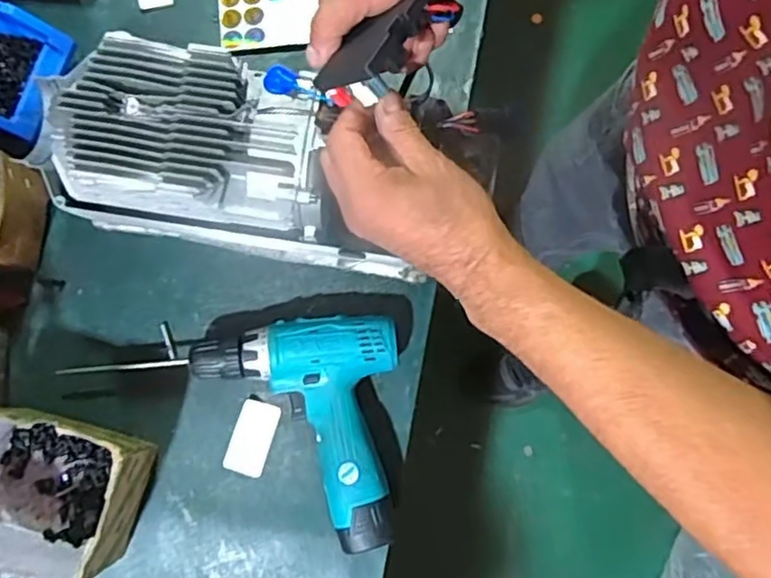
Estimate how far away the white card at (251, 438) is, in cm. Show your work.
Edge pixels: (265, 400), (239, 475)
True size ≈ 7.3 cm
Size in the image = √((265 - 239)² + (475 - 400)²) = 79 px
Focal length ≈ 680 px
Depth = focal length × true size / size in the image = 680 × 7.3 / 79 = 62.8 cm
